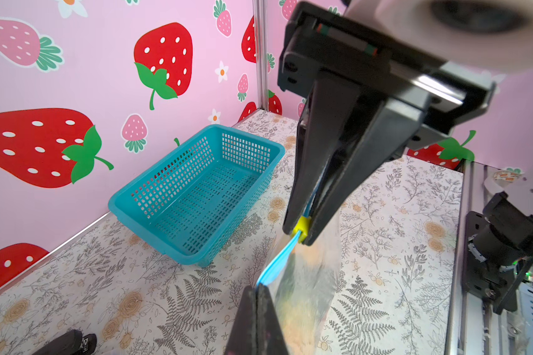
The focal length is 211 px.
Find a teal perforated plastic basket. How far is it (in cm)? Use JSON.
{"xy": [193, 190], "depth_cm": 60.1}
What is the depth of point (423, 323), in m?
0.357
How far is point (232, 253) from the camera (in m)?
0.464
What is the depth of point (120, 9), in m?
0.459
